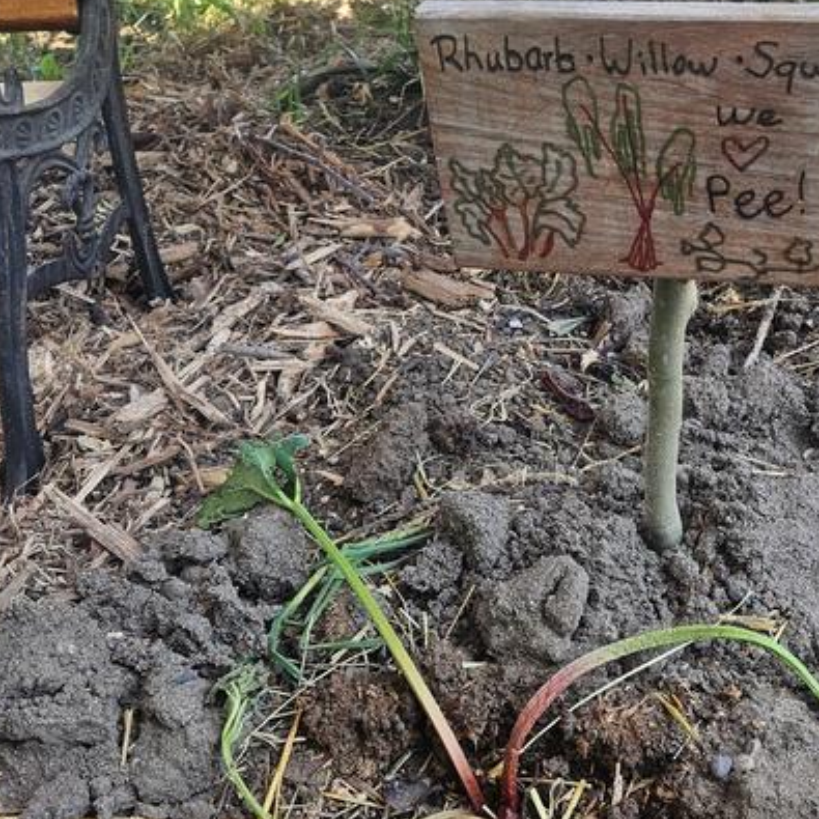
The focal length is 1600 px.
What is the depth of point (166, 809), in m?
1.264
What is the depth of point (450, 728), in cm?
127.2
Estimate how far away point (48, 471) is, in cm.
159.4
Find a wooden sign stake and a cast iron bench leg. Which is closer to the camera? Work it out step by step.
Wooden sign stake: at (674, 154), depth ≈ 115.6 cm
Cast iron bench leg: at (13, 328), depth ≈ 155.5 cm
Compare the depths: 115.6 < 155.5
Closer to the camera: wooden sign stake
